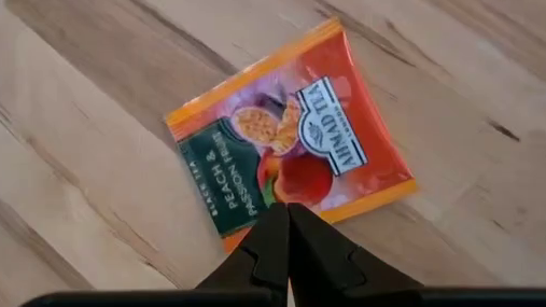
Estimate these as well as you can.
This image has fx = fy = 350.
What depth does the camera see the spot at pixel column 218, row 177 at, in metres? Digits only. 0.141
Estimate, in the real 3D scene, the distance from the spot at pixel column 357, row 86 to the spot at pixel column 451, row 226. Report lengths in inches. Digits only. 2.3
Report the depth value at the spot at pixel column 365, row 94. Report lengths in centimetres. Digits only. 12.1
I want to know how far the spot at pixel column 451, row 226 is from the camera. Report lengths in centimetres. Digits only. 12.2
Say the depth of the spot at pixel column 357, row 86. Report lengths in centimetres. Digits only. 12.1
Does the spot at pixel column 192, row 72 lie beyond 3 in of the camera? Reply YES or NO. YES
